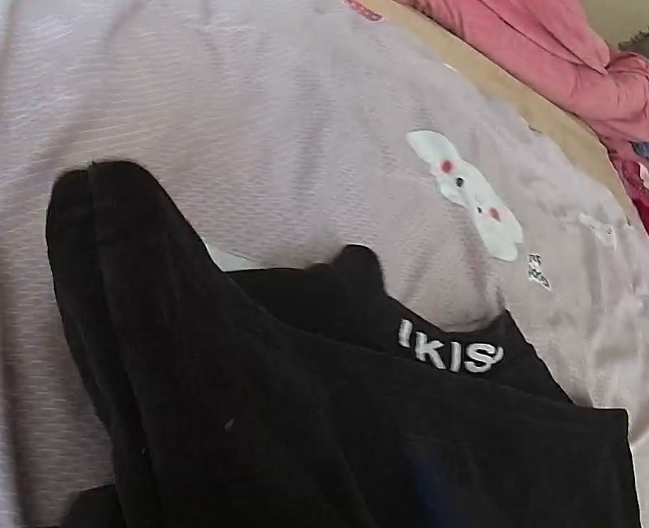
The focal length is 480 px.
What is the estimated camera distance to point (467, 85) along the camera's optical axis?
572 mm

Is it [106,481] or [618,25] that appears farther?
[618,25]

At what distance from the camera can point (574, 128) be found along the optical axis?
3.340 feet

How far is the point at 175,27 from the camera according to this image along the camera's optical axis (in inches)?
11.09

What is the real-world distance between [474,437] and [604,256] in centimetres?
43.5

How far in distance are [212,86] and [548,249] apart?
0.353m

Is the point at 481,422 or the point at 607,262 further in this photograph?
the point at 607,262

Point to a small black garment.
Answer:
(280, 460)

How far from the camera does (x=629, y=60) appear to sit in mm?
1176

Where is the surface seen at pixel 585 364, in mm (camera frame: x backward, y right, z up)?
(-380, 236, -81)

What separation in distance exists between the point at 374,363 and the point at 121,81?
0.635ft

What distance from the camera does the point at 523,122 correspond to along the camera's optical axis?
1.983 feet

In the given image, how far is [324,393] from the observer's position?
0.605 feet

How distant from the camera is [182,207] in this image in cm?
21.7

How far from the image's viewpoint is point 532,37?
2.780 feet

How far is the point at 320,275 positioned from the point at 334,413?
66mm

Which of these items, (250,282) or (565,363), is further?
(565,363)

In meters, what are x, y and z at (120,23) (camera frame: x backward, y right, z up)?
(-0.247, -0.117, 0.149)
